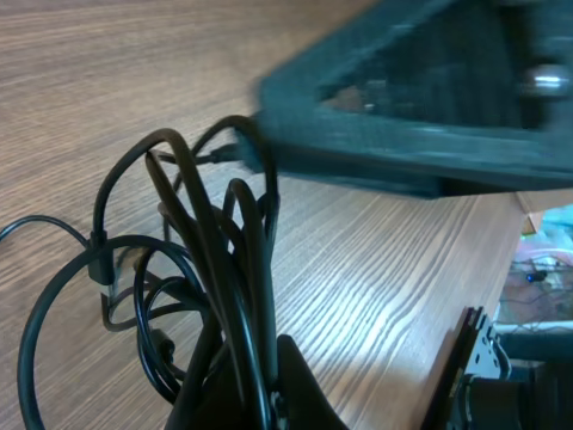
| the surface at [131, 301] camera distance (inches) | 10.0 |
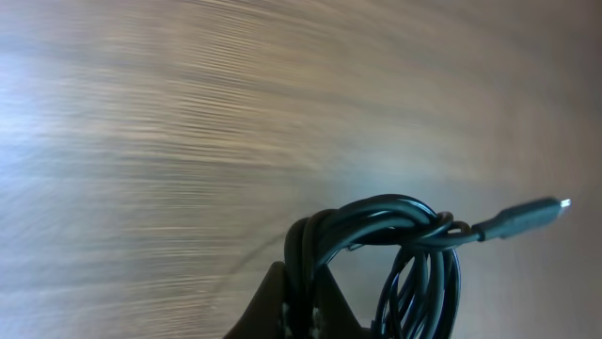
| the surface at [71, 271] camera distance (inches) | 7.0 |
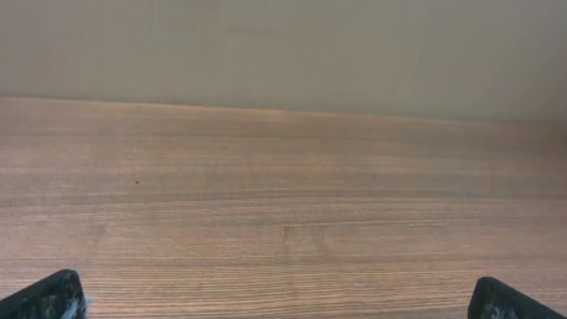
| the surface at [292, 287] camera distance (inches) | 13.0 |
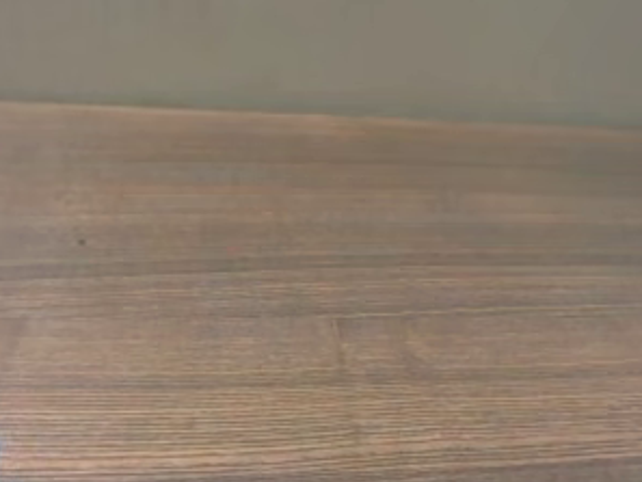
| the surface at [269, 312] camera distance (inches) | 15.5 |
